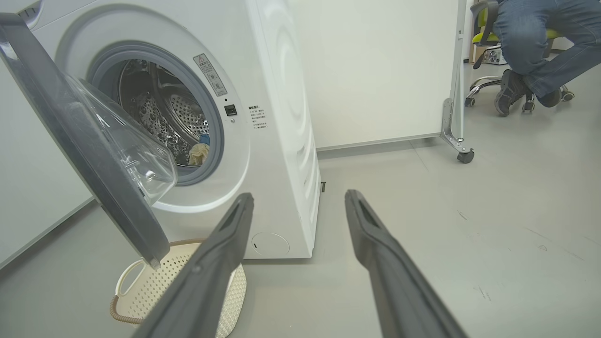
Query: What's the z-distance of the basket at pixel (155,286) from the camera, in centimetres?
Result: 61.8
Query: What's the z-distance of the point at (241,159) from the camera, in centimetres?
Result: 52.3
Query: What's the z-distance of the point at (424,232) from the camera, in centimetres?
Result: 67.2
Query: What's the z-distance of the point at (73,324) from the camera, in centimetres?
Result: 63.4
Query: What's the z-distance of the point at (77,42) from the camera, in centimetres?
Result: 43.5
